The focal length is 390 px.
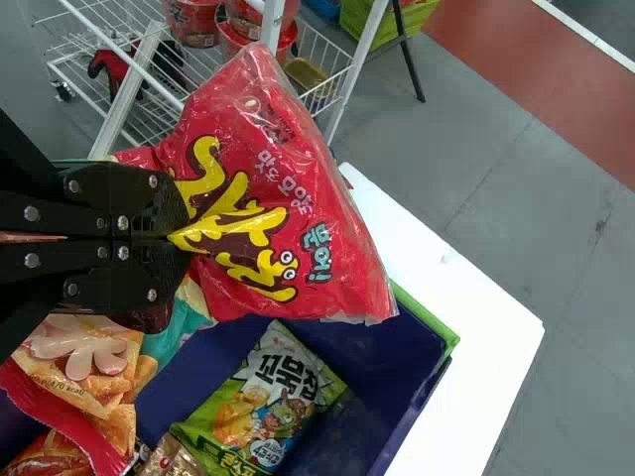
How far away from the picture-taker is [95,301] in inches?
5.60
